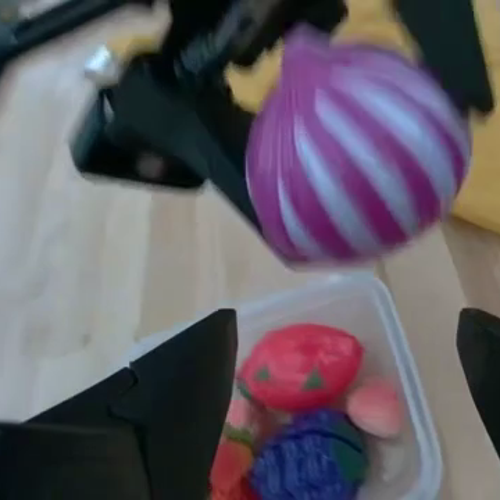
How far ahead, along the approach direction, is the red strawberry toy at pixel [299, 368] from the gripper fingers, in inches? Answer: 4.0 in
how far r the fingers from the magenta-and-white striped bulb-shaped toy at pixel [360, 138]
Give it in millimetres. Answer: 48 mm
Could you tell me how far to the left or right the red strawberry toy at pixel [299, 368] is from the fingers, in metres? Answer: 0.016 m left
